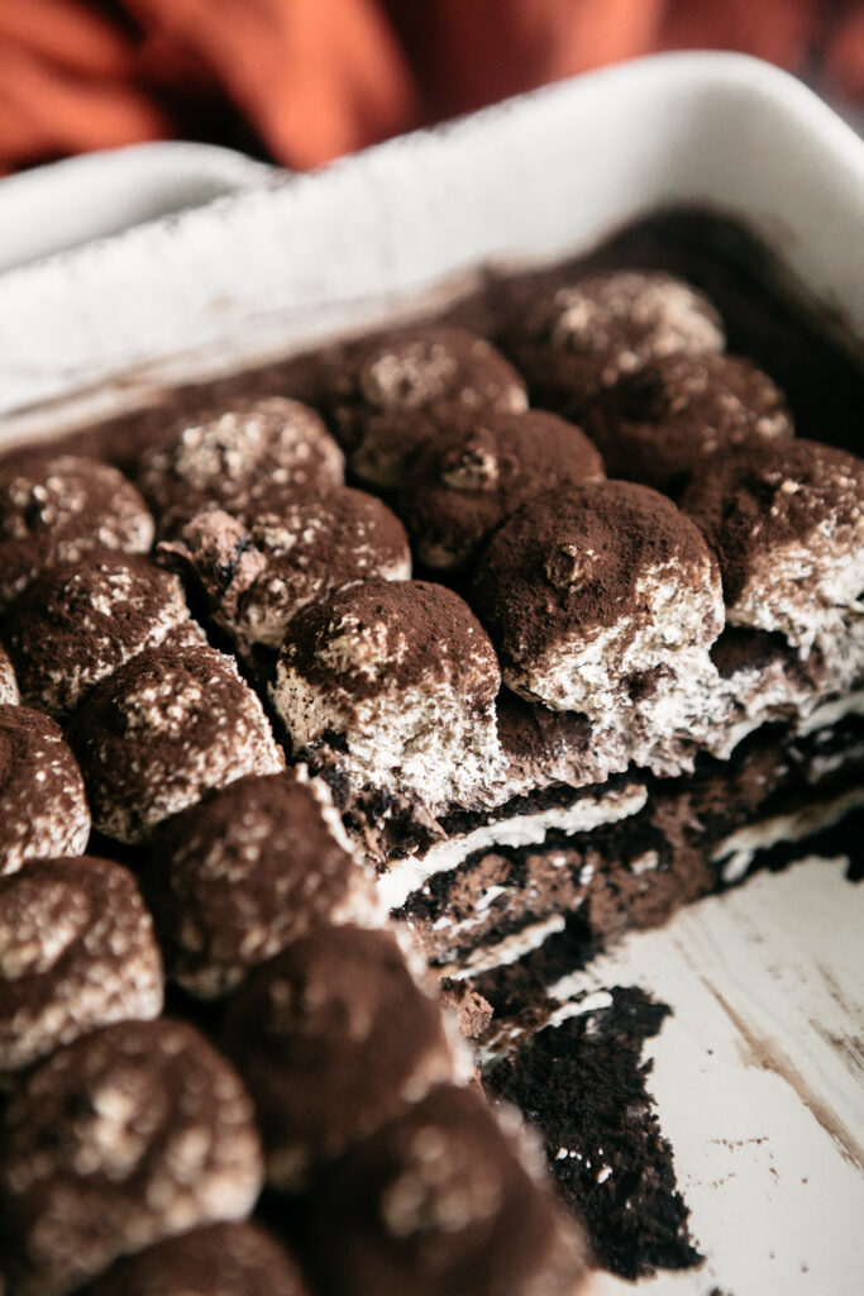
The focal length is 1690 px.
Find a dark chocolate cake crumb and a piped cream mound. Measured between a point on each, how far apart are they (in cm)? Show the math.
Dark chocolate cake crumb: at (605, 1132), depth ≈ 27.4 cm
Piped cream mound: at (604, 609), depth ≈ 27.1 cm
Offset across the image ≈ 8.5 cm
Depth offset = 27.4 - 27.1 = 0.3 cm
Straight-line distance = sqrt(offset across the image^2 + depth offset^2) = sqrt(8.5^2 + 0.3^2) = 8.5 cm
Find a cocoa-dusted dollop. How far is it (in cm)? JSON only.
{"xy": [333, 1044], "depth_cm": 22.6}
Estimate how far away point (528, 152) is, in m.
0.350
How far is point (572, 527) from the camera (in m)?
0.277
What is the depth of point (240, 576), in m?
0.282
